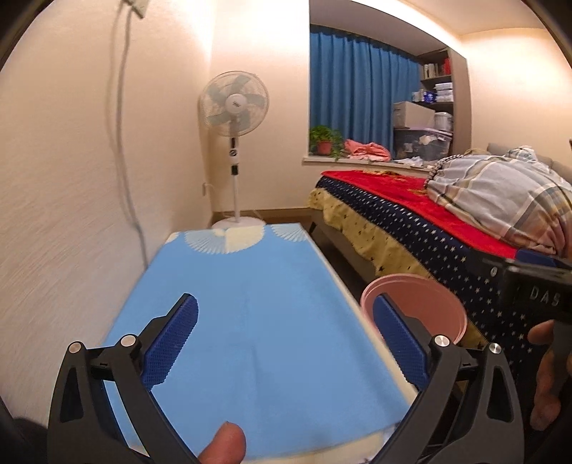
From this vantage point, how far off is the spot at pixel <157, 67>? 433mm
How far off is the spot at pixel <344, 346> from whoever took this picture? 311mm
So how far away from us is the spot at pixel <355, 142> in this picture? 2065mm
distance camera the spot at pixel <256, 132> 1532mm
